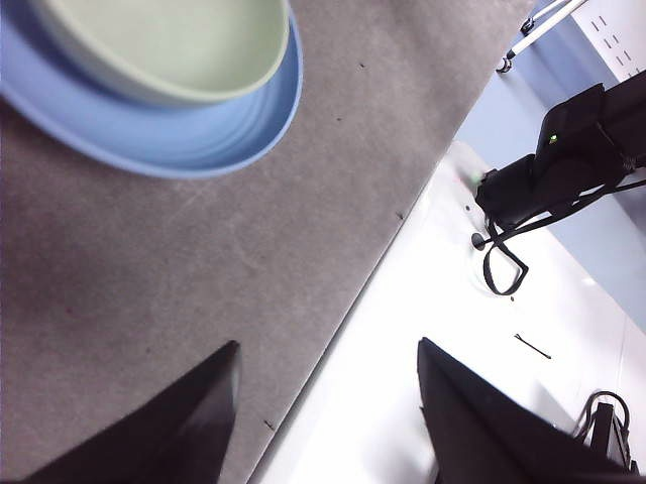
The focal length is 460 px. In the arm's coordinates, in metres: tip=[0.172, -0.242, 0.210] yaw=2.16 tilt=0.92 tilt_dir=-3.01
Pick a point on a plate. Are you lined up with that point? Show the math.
Plate: pixel (203, 136)
Where the gripper would land if lowered vertically: (175, 412)
Error right in the image ≈ -0.009 m (measured in the arm's xy plane; from this camera angle, the point appears right of the landing spot)
Error up in the image ≈ 0.185 m
Image right, in the arm's axes = (cos(yaw), sin(yaw)) = (cos(2.16), sin(2.16)) = (-0.556, 0.831)
Image up, in the arm's axes = (-sin(yaw), cos(yaw)) = (-0.831, -0.556)
Move = error right * image right + error up * image up = -0.009 * (-0.556, 0.831) + 0.185 * (-0.831, -0.556) = (-0.149, -0.110) m
Goal = tip + move = (0.172, -0.242) + (-0.149, -0.110) = (0.023, -0.352) m
Distance to move = sqrt((-0.149)^2 + (-0.110)^2) = 0.185 m
Lined up (within 0.02 m)? 0.185 >= 0.02, so no
